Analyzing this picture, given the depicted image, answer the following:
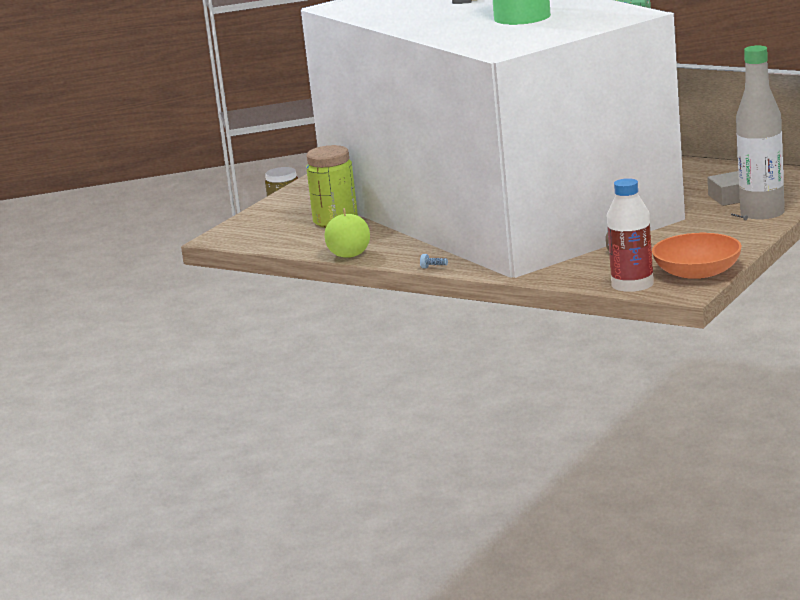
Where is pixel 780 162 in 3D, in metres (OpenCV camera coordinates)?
(0.514, -0.186, 2.857)

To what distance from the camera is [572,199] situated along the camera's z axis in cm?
278.4

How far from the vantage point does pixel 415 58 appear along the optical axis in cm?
280.9

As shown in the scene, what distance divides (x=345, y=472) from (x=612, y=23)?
4.014 feet

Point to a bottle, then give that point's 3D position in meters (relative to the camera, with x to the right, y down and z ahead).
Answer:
(629, 239), at (0.288, -0.076, 2.651)

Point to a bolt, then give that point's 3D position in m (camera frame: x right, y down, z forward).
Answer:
(431, 261), at (0.042, -0.051, 2.821)

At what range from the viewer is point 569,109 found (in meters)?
2.74

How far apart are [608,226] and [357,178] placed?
1.629 feet

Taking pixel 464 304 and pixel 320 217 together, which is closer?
pixel 320 217

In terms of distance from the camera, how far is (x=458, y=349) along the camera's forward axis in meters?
4.20

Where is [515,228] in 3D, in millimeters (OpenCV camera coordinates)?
(150, -93, 2743)

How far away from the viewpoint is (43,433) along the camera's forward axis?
13.217ft

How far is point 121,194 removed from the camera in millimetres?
5365

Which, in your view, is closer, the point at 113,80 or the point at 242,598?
the point at 242,598

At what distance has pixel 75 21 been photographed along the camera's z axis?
17.390 ft

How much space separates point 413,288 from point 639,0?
68.5 centimetres

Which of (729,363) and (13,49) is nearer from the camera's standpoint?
(729,363)

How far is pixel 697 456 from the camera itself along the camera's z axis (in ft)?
11.99

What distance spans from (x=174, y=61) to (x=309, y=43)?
94.41 inches
